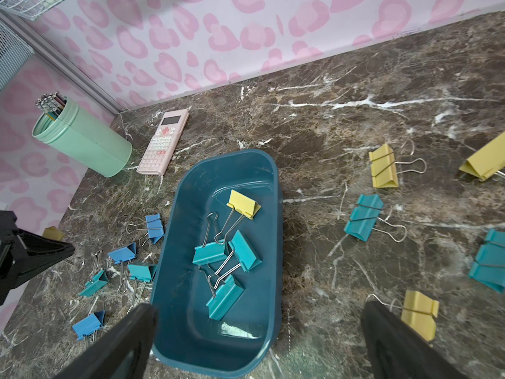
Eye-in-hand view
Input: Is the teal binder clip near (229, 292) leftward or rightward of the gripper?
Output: left
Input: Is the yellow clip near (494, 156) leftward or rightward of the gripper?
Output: right
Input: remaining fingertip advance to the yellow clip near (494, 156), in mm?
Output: That'd be 161 mm.
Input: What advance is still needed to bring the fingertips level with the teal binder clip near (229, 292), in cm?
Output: 13.5 cm from the fingertips.
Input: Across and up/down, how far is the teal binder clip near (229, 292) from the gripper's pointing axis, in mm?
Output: Move 36 mm left and 147 mm down.
